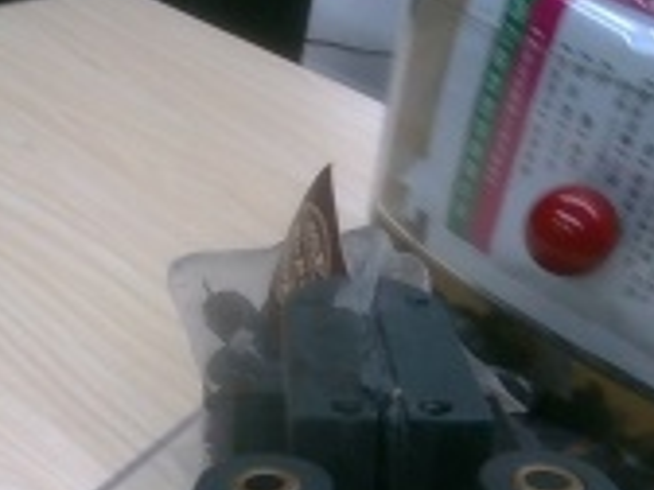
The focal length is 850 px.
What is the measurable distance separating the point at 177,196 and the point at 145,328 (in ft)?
0.325

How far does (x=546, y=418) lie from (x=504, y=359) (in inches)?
0.78

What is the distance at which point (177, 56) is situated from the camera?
1.778ft

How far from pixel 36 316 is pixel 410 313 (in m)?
0.247

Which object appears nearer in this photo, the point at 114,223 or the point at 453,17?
the point at 453,17

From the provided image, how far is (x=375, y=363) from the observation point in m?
0.092

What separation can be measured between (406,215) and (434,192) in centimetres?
1.3

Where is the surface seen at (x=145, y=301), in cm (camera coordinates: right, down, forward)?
(-7.4, 2.3, 34.1)

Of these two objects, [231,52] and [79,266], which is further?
[231,52]

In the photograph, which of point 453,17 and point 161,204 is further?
point 161,204

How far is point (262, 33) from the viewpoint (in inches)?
54.86

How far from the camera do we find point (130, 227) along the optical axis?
0.382 m

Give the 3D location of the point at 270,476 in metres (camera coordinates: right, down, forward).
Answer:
(-0.005, 0.020, 0.073)

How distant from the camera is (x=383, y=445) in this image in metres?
0.082

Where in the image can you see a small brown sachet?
(309, 235)

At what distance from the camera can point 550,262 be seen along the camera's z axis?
0.533ft

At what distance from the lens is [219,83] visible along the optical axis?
20.39 inches

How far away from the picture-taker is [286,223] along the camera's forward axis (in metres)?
0.402
